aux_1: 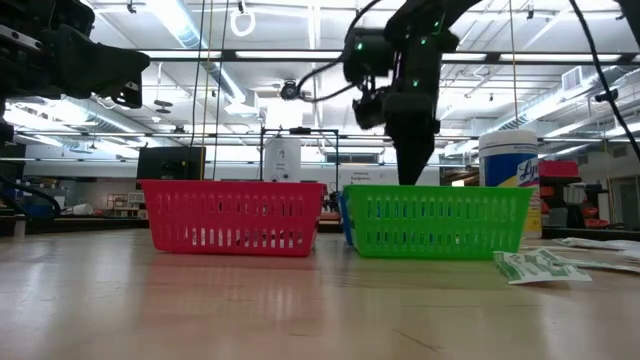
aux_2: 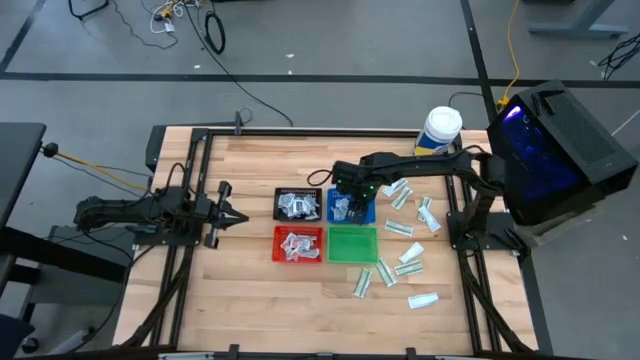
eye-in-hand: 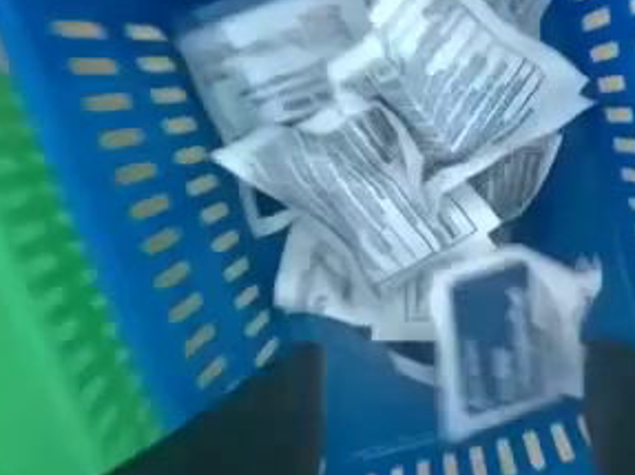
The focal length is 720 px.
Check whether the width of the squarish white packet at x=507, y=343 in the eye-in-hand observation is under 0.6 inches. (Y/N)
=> N.
